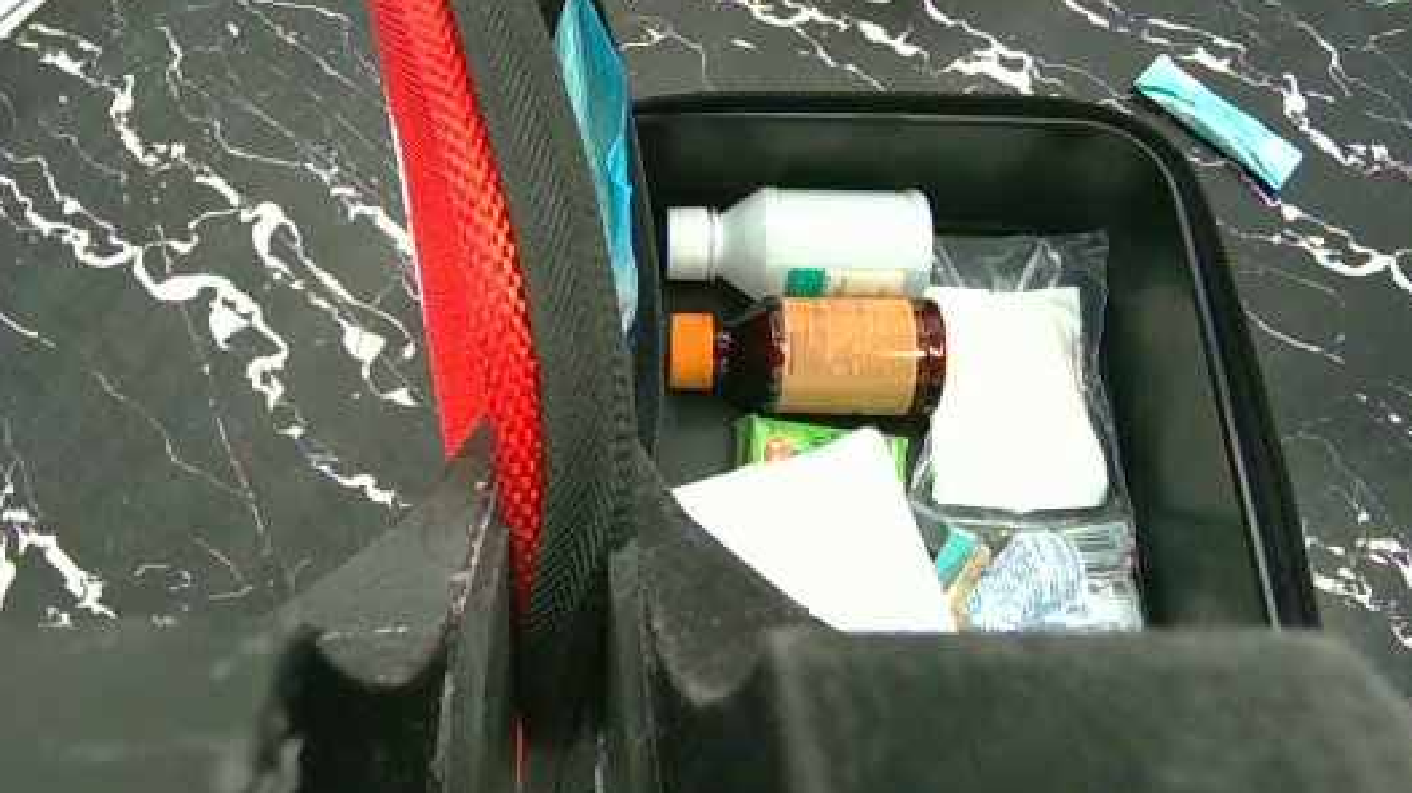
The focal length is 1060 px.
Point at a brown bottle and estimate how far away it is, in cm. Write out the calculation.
Location: (799, 352)
Edges: (807, 298), (807, 411)
Apparent size = 411 − 298 = 113 px
True size ≈ 4.1 cm
Distance from the camera = focal length × true size ÷ apparent size = 1060 × 4.1 ÷ 113 = 38.5 cm
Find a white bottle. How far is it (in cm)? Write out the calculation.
Location: (789, 242)
Edges: (801, 191), (801, 293)
Apparent size = 293 − 191 = 102 px
True size ≈ 4.0 cm
Distance from the camera = focal length × true size ÷ apparent size = 1060 × 4.0 ÷ 102 = 41.6 cm
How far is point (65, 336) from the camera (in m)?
0.45
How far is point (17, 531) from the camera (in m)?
0.42
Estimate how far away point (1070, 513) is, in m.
0.38
